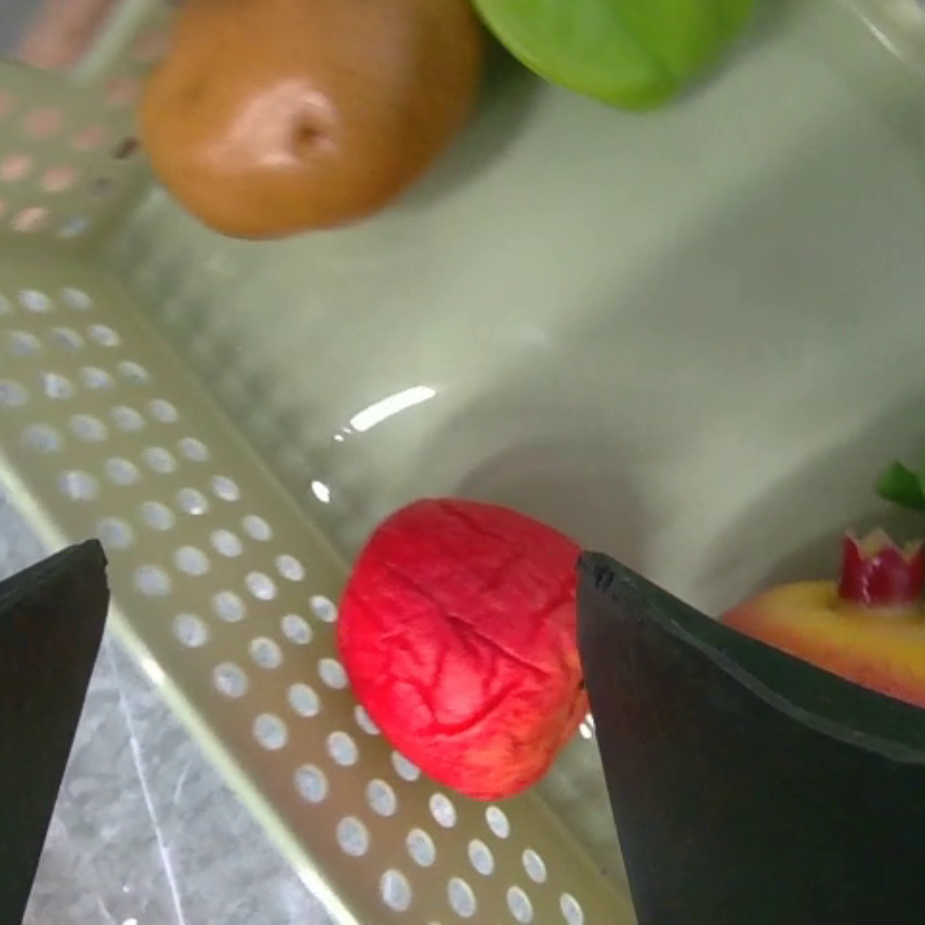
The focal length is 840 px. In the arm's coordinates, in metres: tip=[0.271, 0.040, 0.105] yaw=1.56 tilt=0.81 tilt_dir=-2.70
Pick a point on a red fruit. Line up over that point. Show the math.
Red fruit: pixel (457, 602)
Spot straight below the gripper: (433, 507)
Error right in the image ≈ 0.011 m
Error up in the image ≈ -0.017 m
Image right, in the arm's axes = (cos(yaw), sin(yaw)) = (cos(1.56), sin(1.56)) = (0.011, 1.000)
Image up, in the arm's axes = (-sin(yaw), cos(yaw)) = (-1.000, 0.011)
Move = error right * image right + error up * image up = 0.011 * (0.011, 1.000) + (-0.017) * (-1.000, 0.011) = (0.017, 0.011) m
Goal = tip + move = (0.271, 0.040) + (0.017, 0.011) = (0.288, 0.051) m
Distance to move = sqrt(0.017^2 + 0.011^2) = 0.02025 m
Already lined up (within 0.02 m)? 0.02025 >= 0.02, so no
